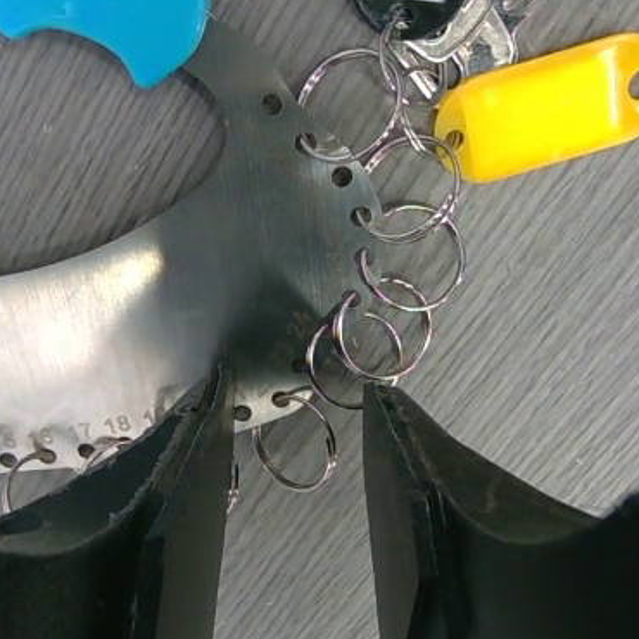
**Question:** Would the fingertips end up beyond the yellow-tagged key if the gripper moved forward exactly 0.07 m? Return a boolean.
**Answer:** true

**Question:** Does shifting the gripper leftward increase its distance from the yellow-tagged key? Return a boolean.
**Answer:** true

